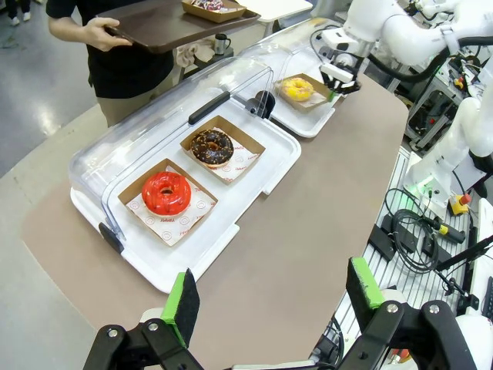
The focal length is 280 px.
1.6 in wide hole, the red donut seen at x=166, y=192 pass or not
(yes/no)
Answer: No
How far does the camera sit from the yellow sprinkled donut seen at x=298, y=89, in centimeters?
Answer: Approximately 75 cm.
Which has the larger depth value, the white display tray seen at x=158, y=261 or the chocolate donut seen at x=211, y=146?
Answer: The chocolate donut, by depth.
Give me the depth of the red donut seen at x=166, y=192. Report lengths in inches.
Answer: Looks like 20 in.
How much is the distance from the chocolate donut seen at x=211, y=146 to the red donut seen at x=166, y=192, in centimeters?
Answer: Just about 15 cm.
